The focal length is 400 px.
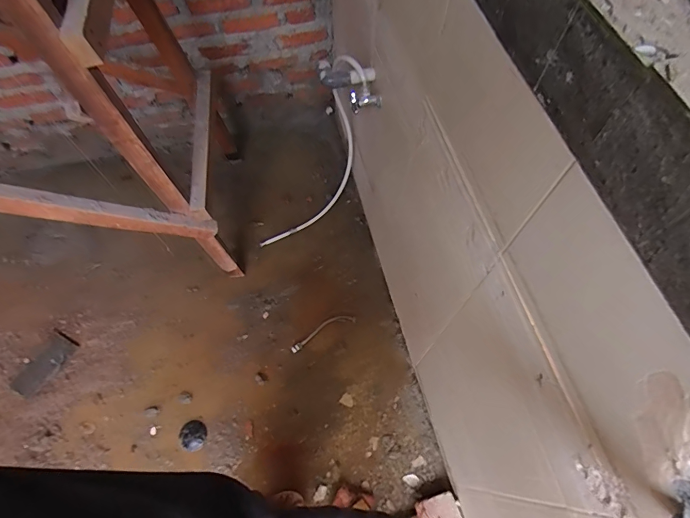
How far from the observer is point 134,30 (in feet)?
4.01

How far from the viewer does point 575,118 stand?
38.2 centimetres

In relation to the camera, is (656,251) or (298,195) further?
(298,195)

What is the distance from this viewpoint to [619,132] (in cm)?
33.9

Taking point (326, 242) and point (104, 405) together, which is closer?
point (104, 405)

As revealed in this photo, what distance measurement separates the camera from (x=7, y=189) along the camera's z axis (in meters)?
0.84

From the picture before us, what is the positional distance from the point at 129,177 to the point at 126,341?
0.66m

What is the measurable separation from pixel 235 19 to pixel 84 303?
3.478ft

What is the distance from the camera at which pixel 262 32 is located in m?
1.38

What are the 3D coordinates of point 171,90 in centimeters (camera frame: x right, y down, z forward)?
(-60.5, -59.1, 139.7)

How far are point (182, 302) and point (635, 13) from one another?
1360mm

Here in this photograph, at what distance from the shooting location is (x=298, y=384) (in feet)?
4.17

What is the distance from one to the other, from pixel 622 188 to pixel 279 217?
4.232 feet

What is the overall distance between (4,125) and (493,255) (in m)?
1.61

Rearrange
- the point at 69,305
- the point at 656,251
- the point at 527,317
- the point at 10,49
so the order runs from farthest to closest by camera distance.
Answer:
the point at 69,305 → the point at 10,49 → the point at 527,317 → the point at 656,251

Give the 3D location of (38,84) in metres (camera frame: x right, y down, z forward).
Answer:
(-0.972, -0.552, 1.265)

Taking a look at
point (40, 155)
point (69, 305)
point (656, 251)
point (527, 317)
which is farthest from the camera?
point (40, 155)

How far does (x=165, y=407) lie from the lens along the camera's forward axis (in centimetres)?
122.0

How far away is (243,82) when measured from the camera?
58.81 inches

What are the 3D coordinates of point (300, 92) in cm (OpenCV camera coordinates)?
(-18.1, -68.6, 164.1)

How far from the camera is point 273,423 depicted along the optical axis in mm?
1214

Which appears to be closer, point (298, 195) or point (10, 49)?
point (10, 49)

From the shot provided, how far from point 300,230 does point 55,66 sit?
94.4 cm
